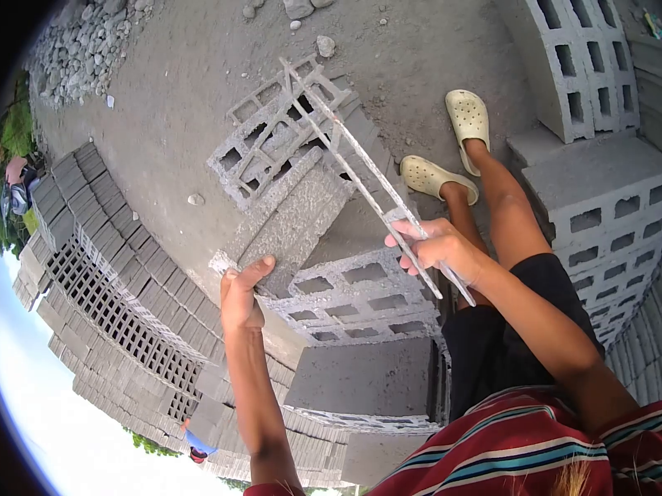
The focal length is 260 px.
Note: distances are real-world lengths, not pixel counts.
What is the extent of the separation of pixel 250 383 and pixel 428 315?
37.7 cm

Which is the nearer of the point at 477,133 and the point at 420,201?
the point at 477,133

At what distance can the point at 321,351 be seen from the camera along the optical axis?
0.707 meters

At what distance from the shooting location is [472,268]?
0.230 metres

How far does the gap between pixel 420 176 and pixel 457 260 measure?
57.1 centimetres

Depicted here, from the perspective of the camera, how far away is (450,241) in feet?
0.734

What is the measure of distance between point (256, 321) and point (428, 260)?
0.213m

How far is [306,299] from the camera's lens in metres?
0.558

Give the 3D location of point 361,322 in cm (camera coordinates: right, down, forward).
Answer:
(6.7, 17.2, 56.7)

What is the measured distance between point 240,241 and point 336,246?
0.729 ft

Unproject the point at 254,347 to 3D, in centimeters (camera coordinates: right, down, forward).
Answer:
(-9.7, 12.1, 29.0)

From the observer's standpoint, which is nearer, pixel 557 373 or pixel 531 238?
pixel 557 373

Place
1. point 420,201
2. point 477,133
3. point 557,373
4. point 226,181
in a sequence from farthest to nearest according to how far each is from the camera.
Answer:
point 420,201 > point 226,181 > point 477,133 > point 557,373

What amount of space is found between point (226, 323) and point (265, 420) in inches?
5.69

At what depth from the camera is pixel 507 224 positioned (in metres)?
0.325

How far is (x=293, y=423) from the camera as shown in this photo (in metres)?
2.584

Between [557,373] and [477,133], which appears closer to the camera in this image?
[557,373]

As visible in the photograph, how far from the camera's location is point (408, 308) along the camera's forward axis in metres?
0.494

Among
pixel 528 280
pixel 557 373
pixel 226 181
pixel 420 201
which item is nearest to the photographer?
pixel 557 373

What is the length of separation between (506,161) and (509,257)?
0.526 metres

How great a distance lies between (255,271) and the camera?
287mm

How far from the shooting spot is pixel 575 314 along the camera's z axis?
227 mm

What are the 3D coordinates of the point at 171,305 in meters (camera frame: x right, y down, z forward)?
(-1.293, 0.442, 1.705)
